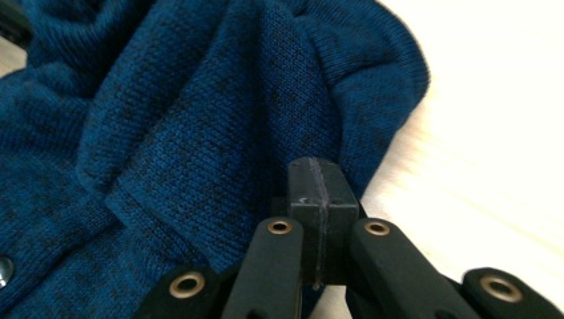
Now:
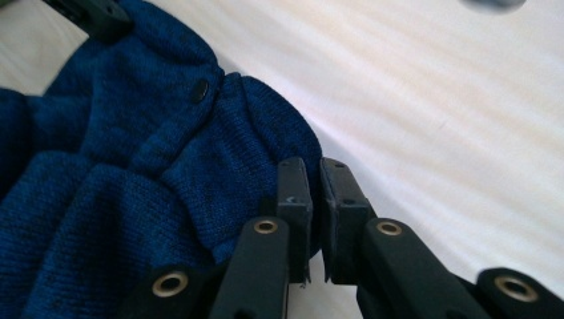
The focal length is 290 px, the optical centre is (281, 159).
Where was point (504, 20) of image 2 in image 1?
out of view
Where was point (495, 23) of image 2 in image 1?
out of view
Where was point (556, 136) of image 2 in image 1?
out of view
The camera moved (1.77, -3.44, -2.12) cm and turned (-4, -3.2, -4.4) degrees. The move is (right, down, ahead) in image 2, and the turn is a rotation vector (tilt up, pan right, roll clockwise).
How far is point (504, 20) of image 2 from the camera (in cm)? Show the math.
Same point in image 1: out of view, so can't triangulate
Depth ≈ 18.9 cm
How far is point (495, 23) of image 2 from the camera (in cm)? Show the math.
Same point in image 1: out of view, so can't triangulate
Depth ≈ 18.8 cm
